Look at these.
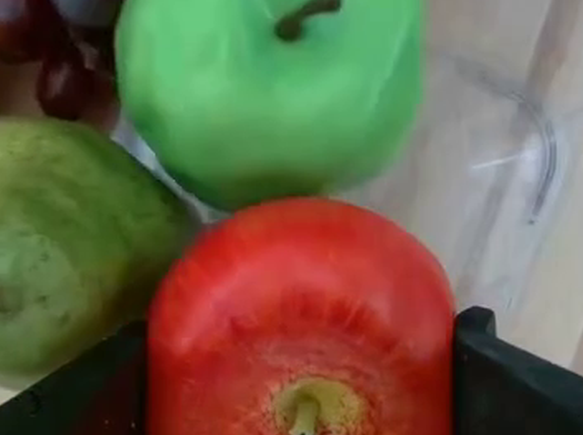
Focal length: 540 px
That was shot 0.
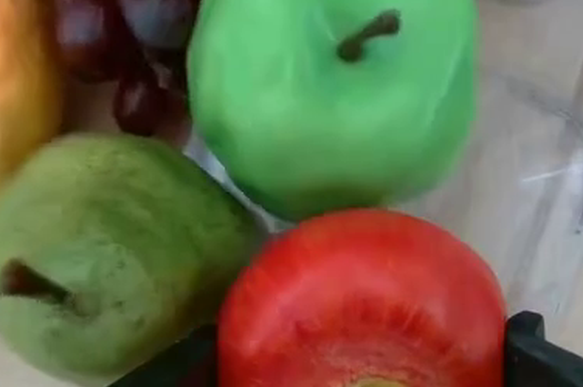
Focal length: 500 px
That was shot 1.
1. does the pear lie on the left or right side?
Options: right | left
left
